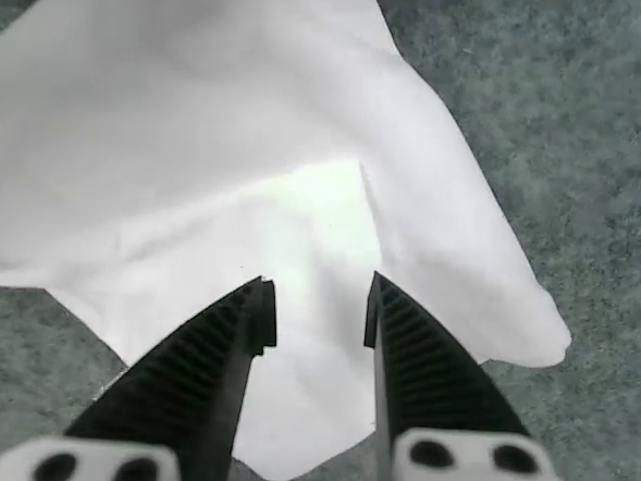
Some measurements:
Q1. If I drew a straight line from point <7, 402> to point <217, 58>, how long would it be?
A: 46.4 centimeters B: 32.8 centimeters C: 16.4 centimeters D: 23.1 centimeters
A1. C

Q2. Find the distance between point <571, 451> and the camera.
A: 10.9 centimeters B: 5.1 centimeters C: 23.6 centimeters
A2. C

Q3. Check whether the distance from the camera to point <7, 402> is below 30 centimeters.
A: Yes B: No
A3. A

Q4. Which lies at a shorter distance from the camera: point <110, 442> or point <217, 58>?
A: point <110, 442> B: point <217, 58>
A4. A

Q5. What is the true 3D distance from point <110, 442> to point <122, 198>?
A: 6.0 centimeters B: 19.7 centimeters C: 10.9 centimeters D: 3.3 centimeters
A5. C

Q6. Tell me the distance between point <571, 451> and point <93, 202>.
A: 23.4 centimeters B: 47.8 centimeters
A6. A

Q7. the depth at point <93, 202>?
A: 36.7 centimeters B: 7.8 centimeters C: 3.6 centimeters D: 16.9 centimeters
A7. D

